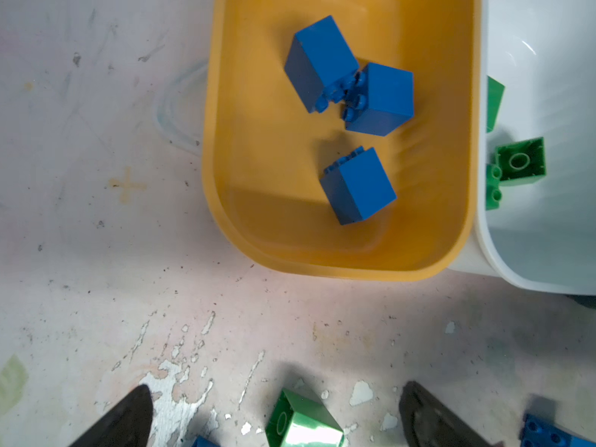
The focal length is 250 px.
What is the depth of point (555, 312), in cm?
25.8
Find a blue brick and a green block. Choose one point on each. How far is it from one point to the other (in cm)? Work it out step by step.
Blue brick: pixel (379, 101), depth ≈ 18.2 cm
Green block: pixel (303, 430), depth ≈ 16.3 cm
Gap in the image plane ≈ 21.4 cm
Depth gap = 18.2 − 16.3 = 1.9 cm
Distance = √(gap in the image plane² + depth gap²) = √(21.4² + 1.9²) = 21.5 cm
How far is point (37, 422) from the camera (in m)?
0.160
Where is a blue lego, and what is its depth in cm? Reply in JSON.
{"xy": [321, 66], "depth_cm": 17.2}
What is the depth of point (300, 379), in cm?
19.8
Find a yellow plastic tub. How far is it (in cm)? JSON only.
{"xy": [270, 146], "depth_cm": 19.6}
